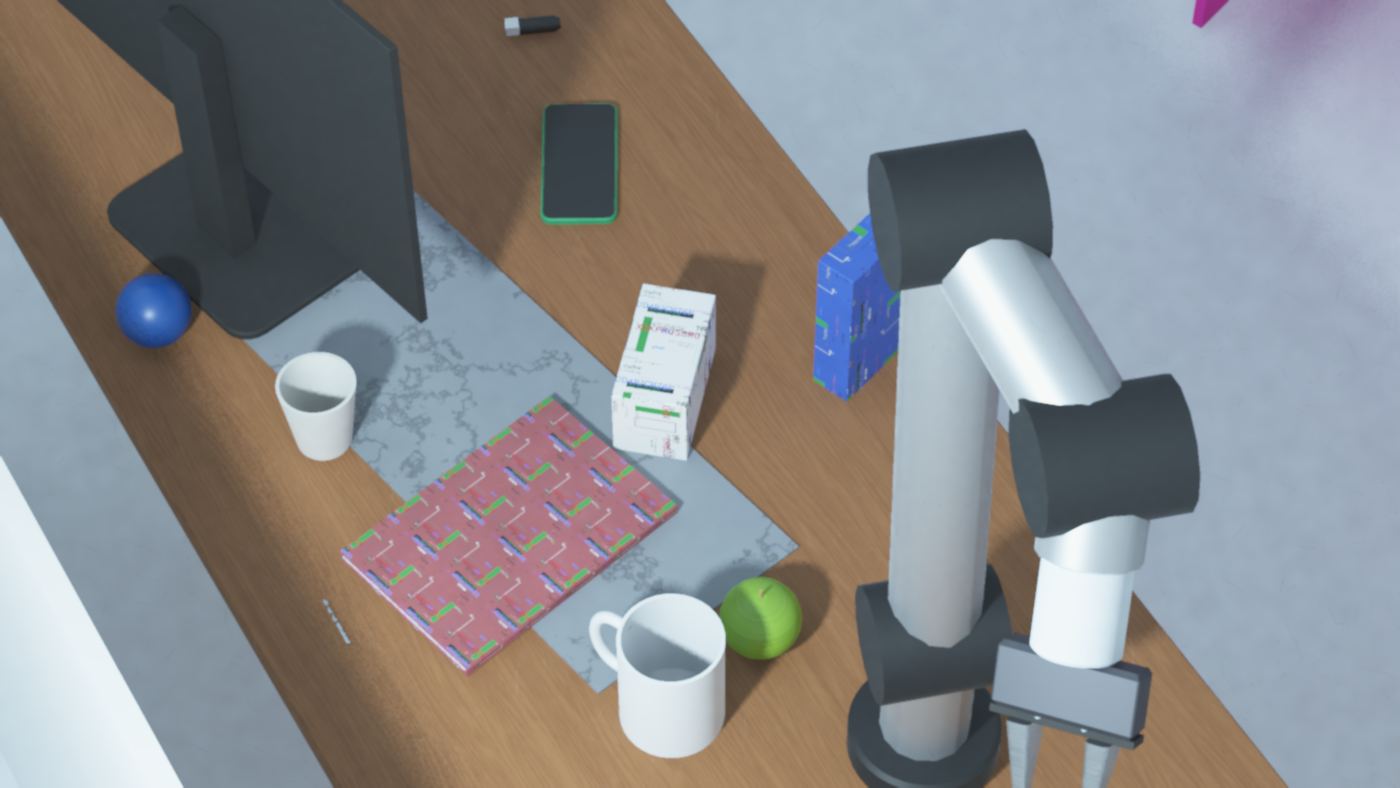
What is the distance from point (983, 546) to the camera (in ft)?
7.798

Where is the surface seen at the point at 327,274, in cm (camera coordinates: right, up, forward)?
(-33.8, 10.8, 290.5)

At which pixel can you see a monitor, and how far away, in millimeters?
[291,131], 2710 millimeters

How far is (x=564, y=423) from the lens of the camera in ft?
9.190

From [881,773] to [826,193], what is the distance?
140.9 centimetres

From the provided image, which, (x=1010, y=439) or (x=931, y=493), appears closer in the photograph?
(x=1010, y=439)

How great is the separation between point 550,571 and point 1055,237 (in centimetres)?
128.5

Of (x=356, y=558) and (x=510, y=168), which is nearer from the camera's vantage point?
(x=356, y=558)

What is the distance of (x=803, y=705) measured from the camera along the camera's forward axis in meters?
2.640

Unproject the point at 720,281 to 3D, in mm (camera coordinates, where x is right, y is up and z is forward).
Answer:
(19, 102, 2915)

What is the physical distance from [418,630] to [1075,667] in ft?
2.379

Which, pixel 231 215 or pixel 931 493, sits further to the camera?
pixel 231 215

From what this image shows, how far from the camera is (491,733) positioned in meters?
2.625

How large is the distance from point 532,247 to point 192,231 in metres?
0.312

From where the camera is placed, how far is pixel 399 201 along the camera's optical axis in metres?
2.618

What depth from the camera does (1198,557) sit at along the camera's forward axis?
3536mm

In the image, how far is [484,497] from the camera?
2.753 meters

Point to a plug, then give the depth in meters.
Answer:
(532, 25), 3.092 meters

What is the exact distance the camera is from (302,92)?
8.675 feet
